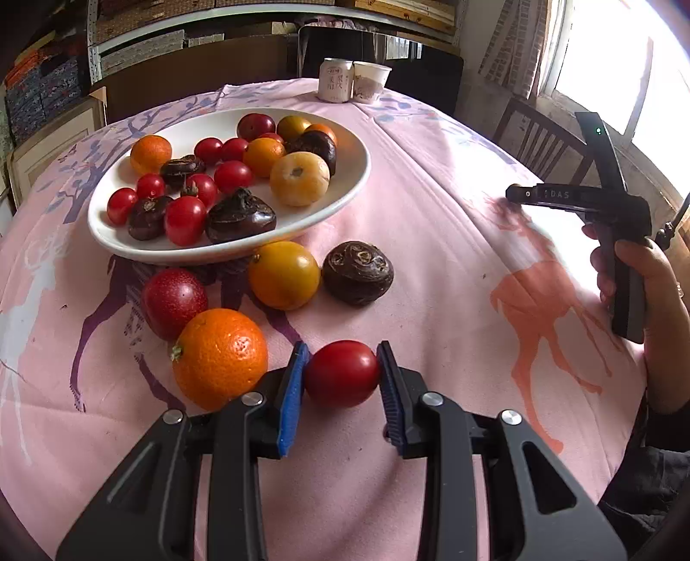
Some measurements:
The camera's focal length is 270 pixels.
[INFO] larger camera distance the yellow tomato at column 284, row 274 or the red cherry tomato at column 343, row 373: the yellow tomato
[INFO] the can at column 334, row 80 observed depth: 15 inches
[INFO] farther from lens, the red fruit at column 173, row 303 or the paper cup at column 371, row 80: the paper cup
